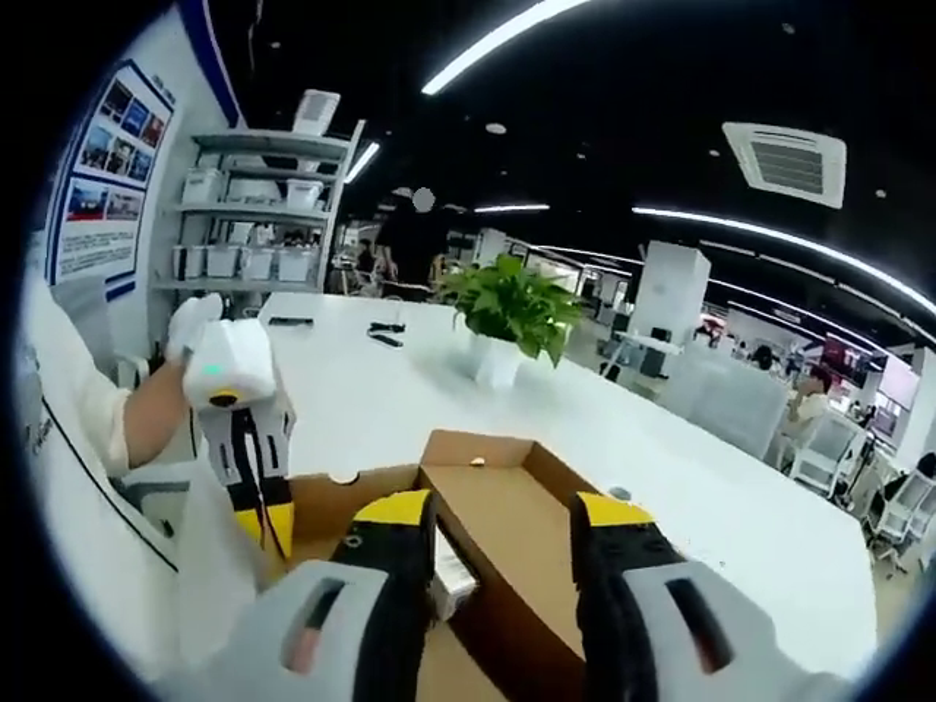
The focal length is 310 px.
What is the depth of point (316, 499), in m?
0.222
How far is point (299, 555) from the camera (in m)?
0.207
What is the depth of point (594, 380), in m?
1.062
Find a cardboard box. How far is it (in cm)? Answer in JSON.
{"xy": [502, 511], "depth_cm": 26.0}
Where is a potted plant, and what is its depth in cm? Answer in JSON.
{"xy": [518, 313], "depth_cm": 70.7}
